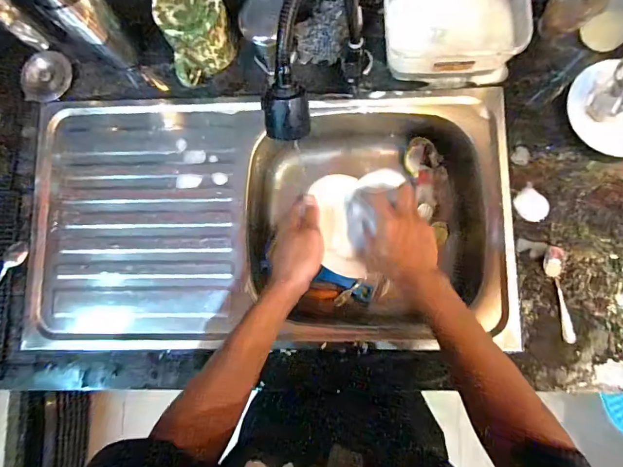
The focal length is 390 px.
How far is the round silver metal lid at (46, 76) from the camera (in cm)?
65.0
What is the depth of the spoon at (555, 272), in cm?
56.6
